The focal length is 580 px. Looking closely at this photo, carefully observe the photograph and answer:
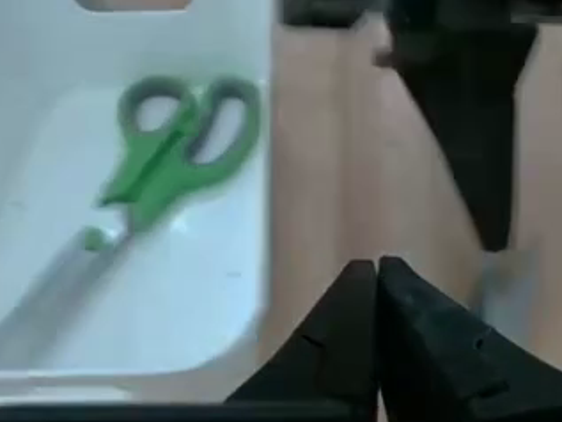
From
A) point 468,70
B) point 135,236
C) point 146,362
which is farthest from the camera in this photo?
point 135,236

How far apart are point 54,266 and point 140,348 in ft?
0.17

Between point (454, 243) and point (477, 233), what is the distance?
81 mm

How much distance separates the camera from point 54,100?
31.6cm

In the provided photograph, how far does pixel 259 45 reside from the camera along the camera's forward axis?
0.28 metres

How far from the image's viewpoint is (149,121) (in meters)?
0.31

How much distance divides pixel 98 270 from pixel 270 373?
202 millimetres

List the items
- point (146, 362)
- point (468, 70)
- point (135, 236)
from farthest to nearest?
point (135, 236), point (146, 362), point (468, 70)

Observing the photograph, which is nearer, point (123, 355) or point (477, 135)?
point (477, 135)

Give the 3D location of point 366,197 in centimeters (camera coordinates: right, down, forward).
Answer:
(4.3, -0.7, 28.4)

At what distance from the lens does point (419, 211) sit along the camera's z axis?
279 millimetres

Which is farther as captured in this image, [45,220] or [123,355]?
[45,220]

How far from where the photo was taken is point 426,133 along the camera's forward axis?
309mm

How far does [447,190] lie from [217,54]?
137 millimetres

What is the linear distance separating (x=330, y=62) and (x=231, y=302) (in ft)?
0.56

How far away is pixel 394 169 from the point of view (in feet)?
0.97

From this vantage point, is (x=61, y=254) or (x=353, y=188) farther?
(x=353, y=188)

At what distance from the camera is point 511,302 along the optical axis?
25.0 cm

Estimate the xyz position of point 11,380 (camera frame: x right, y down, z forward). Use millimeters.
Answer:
(-73, 46, 163)

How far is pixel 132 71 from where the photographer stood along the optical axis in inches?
12.22

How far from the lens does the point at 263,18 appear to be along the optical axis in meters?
0.26

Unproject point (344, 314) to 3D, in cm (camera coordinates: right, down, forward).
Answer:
(0.9, 1.4, 8.0)

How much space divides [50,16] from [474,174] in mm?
217
